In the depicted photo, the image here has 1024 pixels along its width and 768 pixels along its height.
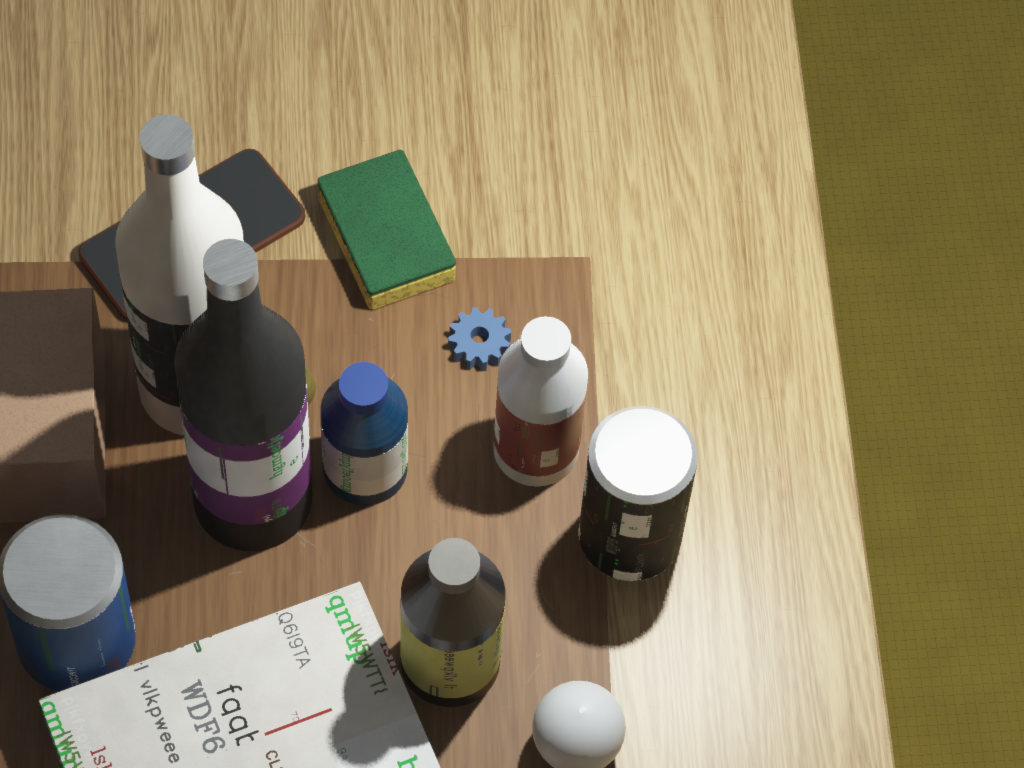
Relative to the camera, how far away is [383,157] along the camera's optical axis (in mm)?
2032

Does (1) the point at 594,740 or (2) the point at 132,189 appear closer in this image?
(1) the point at 594,740

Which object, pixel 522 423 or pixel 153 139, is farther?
pixel 522 423

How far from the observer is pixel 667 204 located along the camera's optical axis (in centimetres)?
205.5

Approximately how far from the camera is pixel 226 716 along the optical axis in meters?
1.837

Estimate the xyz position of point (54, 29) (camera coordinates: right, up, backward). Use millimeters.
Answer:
(-317, 245, -2104)

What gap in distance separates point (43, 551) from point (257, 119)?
1.335ft

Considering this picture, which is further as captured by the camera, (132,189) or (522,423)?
(132,189)

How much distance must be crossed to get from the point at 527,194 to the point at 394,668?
0.371 metres

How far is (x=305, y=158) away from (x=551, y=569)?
1.134ft

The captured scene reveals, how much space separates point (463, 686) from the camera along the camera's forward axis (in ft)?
6.075

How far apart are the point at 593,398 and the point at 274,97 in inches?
12.42

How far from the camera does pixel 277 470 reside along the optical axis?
1.834 metres

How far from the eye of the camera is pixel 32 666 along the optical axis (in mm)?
1851

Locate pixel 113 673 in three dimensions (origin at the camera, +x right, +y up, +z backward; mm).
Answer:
(-242, -176, -1848)

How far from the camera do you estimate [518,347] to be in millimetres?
1857

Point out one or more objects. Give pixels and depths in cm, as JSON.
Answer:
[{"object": "bottle", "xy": [364, 435], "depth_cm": 186.5}, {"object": "ball", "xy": [579, 726], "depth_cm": 181.7}]

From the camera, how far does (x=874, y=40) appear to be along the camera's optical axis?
9.951 feet
